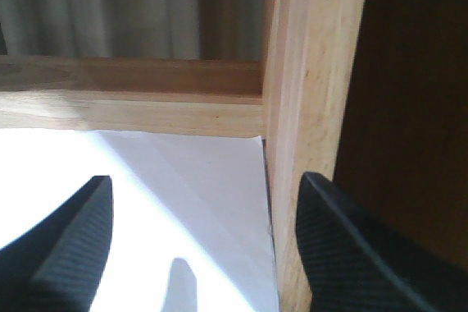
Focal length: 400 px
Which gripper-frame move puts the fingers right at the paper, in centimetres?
That's 1 cm left, 9 cm down and 8 cm forward.
